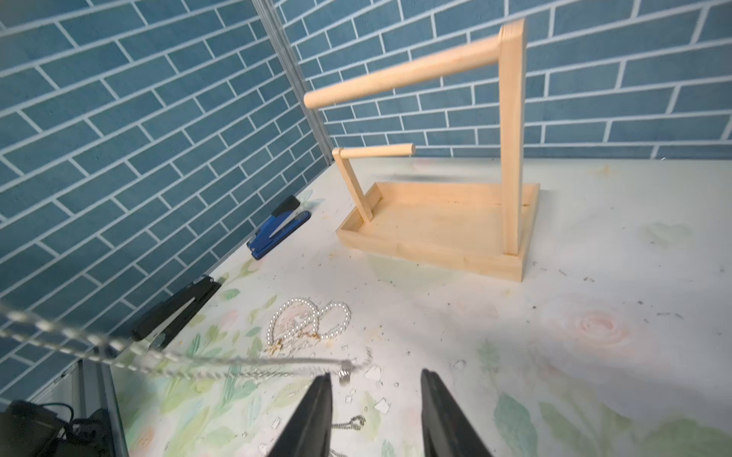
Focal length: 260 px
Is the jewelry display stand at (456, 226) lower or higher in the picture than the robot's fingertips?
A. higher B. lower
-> A
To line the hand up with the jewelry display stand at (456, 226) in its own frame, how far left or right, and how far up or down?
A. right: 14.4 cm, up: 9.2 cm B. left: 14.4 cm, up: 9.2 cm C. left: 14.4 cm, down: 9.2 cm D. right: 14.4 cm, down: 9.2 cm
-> D
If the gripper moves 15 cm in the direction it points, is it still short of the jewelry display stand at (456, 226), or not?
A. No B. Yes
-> B
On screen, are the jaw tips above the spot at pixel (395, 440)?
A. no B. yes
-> B
